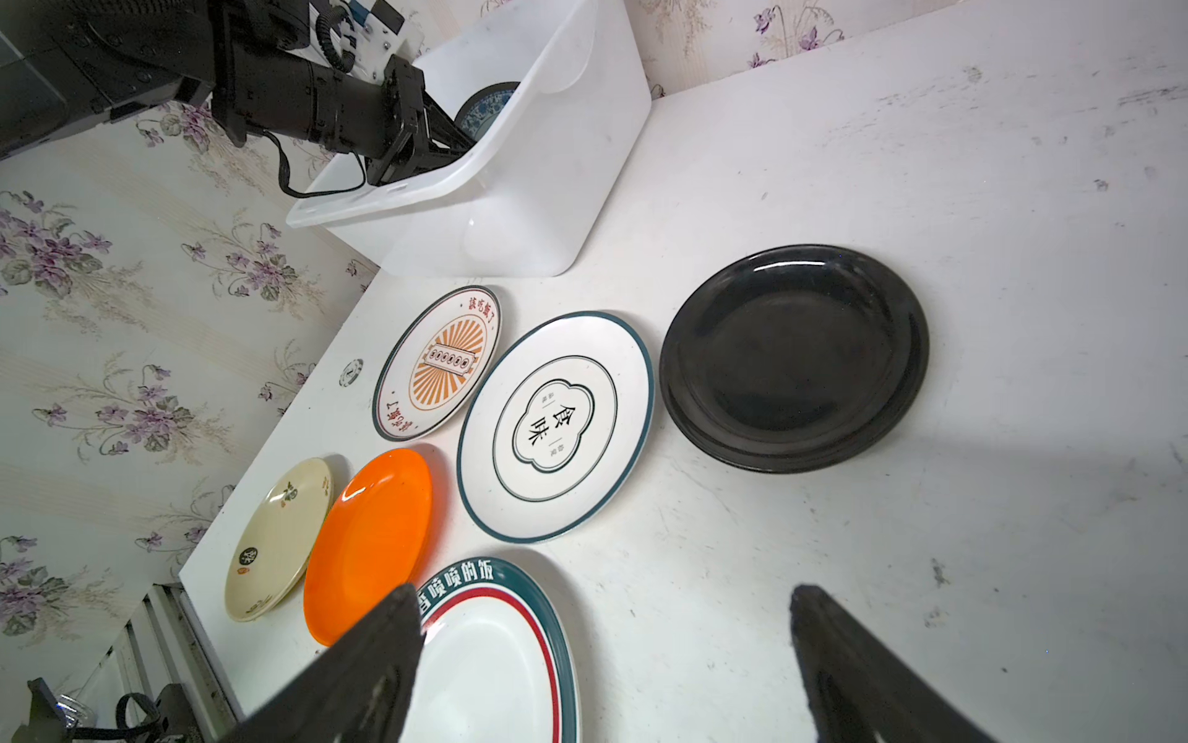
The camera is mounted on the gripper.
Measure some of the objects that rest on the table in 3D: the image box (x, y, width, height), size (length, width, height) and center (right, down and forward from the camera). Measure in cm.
black plate: [659, 245, 270, 228], [14.5, 14.1, 1.8], [11.6, -1.0, 25.8] cm

